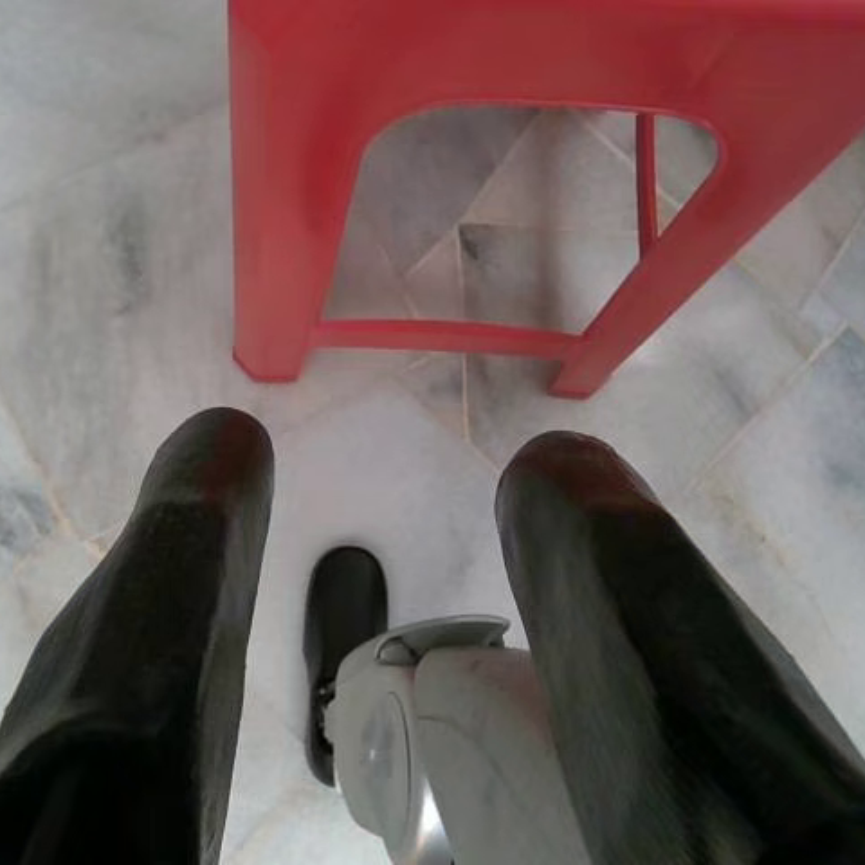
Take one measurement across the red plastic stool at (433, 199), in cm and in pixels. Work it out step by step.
True size ~ 26.6 cm
Edges: (235, 199), (790, 199)
Size in pixels = 790 - 235 = 555 px
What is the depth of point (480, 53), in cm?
25.5
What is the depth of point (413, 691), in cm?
26.8
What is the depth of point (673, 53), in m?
0.255
